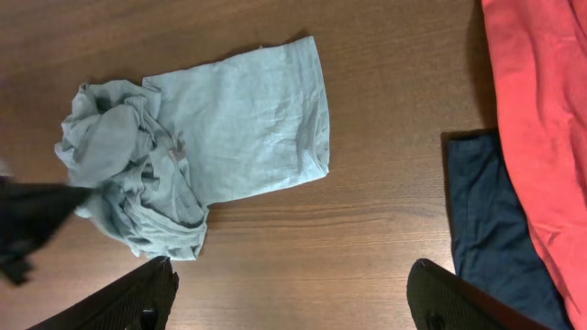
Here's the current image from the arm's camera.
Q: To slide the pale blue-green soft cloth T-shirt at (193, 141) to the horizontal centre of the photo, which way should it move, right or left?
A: right
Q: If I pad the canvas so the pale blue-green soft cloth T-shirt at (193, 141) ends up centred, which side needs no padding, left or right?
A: right
